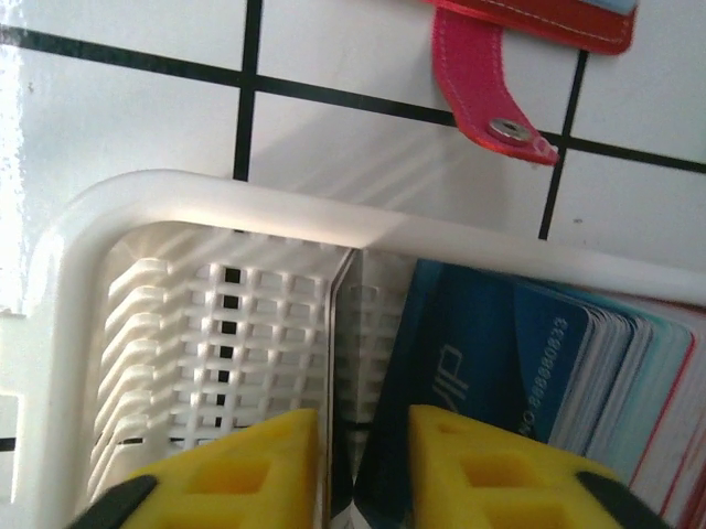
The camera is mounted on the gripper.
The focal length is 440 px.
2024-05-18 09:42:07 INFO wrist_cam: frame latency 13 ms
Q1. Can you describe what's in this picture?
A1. Yellow gripper fingers reach into a white plastic basket holding a row of plastic cards, on a white surface with black grid lines, with a red strap with a metal snap nearby.

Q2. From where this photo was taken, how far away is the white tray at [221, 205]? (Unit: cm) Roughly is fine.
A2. 7 centimetres

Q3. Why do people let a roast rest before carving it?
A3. Resting lets the juices settle back into the meat, so less runs out when it's cut.

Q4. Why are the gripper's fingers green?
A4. They're yellow, not green.

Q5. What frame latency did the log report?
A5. 13 ms

